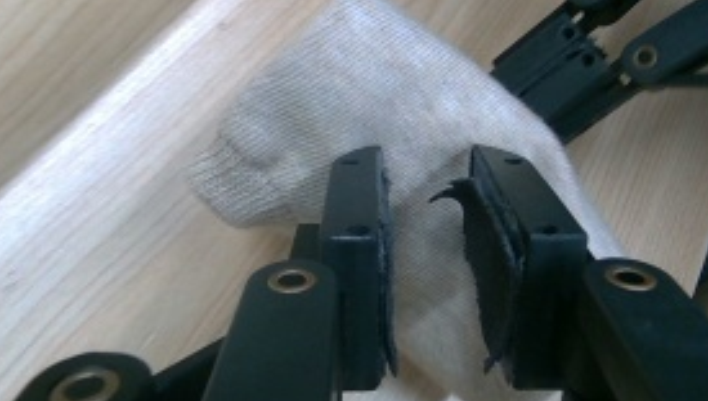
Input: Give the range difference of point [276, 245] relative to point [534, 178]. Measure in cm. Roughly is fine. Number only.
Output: 6
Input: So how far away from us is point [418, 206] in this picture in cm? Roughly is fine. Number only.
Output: 10
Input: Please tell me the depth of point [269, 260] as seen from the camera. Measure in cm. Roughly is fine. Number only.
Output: 14
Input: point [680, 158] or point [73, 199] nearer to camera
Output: point [73, 199]
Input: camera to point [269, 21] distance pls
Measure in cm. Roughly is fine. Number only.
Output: 16
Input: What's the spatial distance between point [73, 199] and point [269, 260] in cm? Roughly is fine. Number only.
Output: 5
